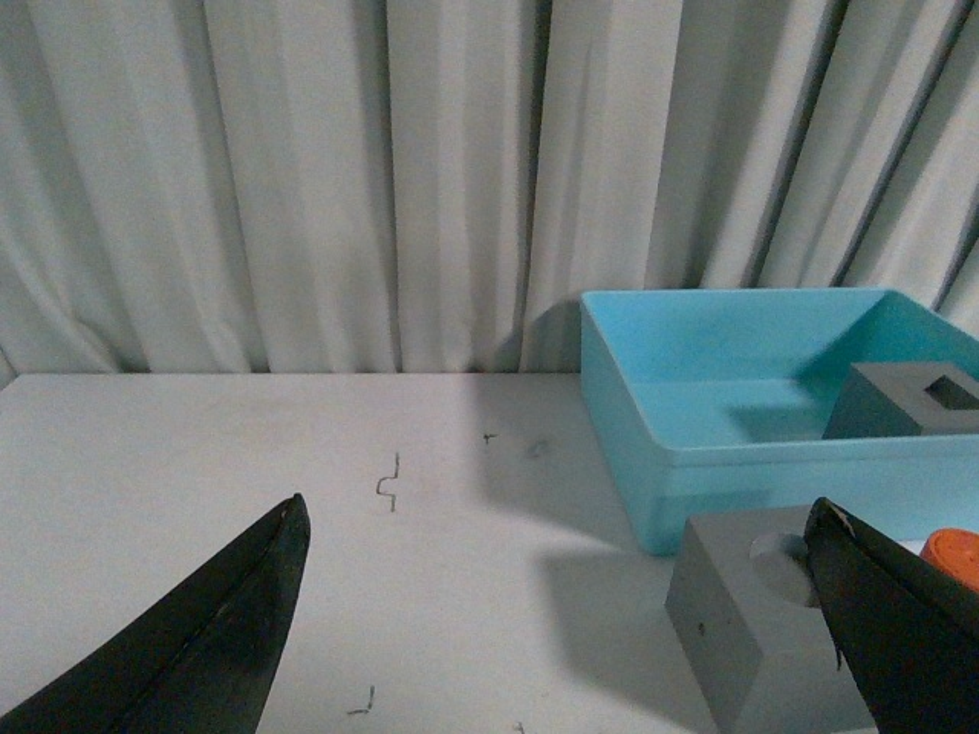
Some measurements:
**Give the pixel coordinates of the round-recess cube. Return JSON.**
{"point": [765, 633]}

